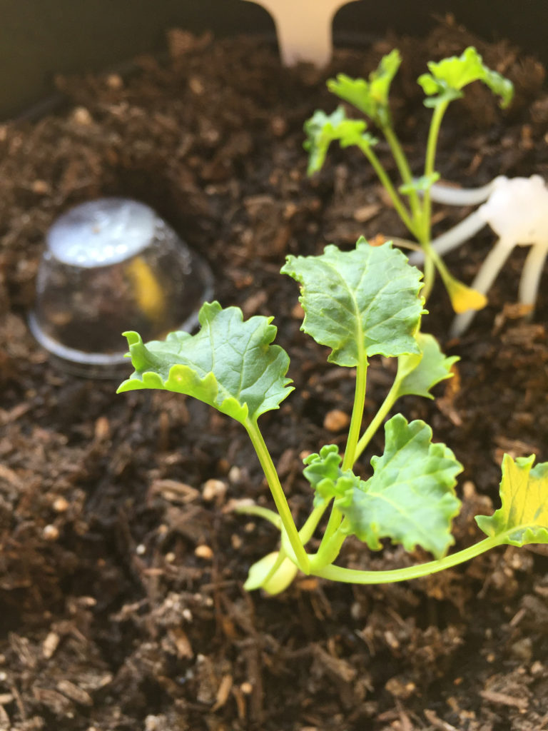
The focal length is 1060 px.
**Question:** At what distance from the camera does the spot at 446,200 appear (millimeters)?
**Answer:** 264 millimeters.

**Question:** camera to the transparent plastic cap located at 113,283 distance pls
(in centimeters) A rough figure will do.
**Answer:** 27 centimeters.

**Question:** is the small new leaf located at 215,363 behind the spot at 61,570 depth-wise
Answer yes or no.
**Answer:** No.

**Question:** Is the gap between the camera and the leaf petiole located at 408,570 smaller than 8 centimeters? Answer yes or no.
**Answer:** No.

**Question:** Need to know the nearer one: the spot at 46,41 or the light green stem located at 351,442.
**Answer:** The light green stem located at 351,442.

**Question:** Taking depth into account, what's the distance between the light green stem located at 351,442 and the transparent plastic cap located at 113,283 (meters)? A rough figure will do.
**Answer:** 0.10 meters.

